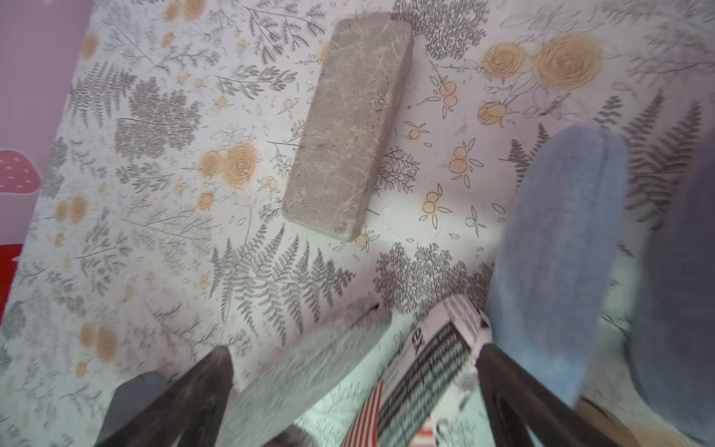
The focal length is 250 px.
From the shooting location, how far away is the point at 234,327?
22.7cm

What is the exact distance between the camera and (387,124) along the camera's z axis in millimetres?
195

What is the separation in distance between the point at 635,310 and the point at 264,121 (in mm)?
314

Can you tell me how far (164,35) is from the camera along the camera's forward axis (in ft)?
0.933

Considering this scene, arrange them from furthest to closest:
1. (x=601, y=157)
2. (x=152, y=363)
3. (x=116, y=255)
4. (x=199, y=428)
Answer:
(x=116, y=255), (x=152, y=363), (x=601, y=157), (x=199, y=428)

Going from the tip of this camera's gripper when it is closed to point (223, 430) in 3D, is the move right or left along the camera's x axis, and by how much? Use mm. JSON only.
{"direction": "left", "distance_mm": 93}

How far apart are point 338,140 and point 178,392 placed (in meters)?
0.168

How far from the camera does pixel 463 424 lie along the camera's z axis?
6.94 inches

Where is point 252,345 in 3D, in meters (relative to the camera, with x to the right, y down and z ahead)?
(-0.089, 0.103, 0.221)

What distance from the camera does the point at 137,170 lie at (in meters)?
0.273

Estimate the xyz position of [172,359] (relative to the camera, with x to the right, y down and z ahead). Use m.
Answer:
(-0.173, 0.123, 0.239)

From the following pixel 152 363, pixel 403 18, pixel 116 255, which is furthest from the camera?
pixel 116 255

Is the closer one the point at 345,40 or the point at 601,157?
the point at 601,157

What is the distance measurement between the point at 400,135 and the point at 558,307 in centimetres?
14.9

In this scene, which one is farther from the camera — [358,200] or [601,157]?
[358,200]

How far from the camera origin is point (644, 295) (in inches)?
6.30

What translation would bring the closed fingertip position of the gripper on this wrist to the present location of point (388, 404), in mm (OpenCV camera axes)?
(20, 49, 50)

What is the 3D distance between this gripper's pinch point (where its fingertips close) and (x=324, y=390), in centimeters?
9.7

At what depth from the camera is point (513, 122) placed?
0.189 meters

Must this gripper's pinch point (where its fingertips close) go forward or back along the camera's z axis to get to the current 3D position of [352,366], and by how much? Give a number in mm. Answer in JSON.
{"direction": "forward", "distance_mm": 73}

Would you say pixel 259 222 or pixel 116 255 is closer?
pixel 259 222

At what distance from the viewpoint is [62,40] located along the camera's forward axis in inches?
12.83

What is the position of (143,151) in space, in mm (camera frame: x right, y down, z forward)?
(-229, -71, 273)

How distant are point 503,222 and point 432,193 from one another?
5.5 cm

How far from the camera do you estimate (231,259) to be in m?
0.234

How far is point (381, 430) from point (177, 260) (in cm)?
23.1

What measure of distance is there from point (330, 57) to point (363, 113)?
0.057 m
